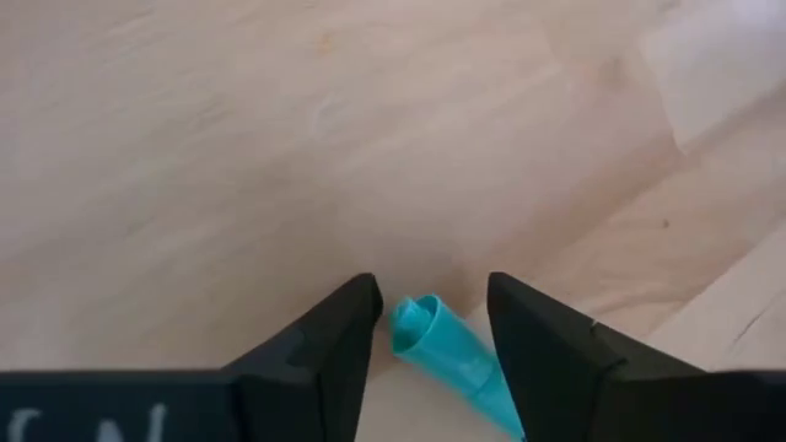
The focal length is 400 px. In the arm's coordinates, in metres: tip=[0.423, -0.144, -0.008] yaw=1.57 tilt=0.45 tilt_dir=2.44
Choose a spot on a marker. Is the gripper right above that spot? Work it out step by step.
Marker: at (448, 354)
Where the gripper would land: (432, 293)
Gap right in the picture ≈ 0.000 m
Gap up in the picture ≈ -0.014 m
Picture right, in the arm's axes = (cos(yaw), sin(yaw)) = (cos(1.57), sin(1.57)) = (0.001, 1.000)
Picture up, in the arm's axes = (-sin(yaw), cos(yaw)) = (-1.000, 0.001)
Move = gap right · picture right + gap up · picture up = 0.000 · (0.001, 1.000) + (-0.014) · (-1.000, 0.001) = (0.014, 0.000) m
Target = tip + move = (0.423, -0.144) + (0.014, 0.000) = (0.437, -0.144) m
Distance to move = √(0.014² + 0.000²) = 0.014 m
Lined up (within 0.02 m)? 0.014 < 0.02, so yes
